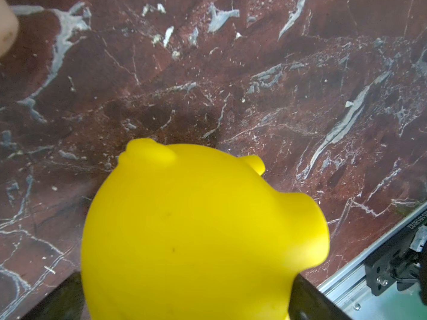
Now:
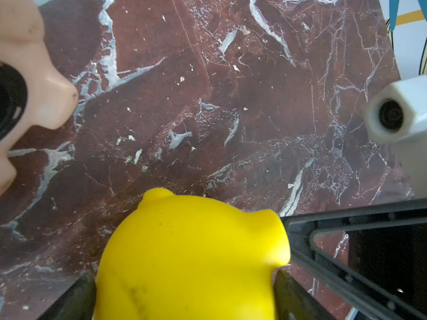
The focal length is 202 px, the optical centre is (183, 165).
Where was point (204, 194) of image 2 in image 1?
[243, 100]
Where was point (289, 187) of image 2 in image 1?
[347, 105]
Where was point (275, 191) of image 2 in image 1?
[328, 107]
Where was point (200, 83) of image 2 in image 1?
out of view
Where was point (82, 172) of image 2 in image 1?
[101, 49]
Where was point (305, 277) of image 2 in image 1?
[335, 206]
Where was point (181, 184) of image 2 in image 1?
[218, 82]
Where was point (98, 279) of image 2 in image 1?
moved
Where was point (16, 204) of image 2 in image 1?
[30, 79]
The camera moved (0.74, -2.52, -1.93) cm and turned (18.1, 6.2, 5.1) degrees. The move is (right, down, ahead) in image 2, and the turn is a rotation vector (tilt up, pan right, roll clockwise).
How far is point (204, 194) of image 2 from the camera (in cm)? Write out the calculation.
Match in image 1: (243, 100)
Lens distortion: small, but non-square pixels can throw off triangulation
Estimated depth ≈ 18.8 cm
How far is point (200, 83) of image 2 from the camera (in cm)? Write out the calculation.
Match in image 1: out of view, so can't triangulate
Estimated depth ≈ 19.2 cm
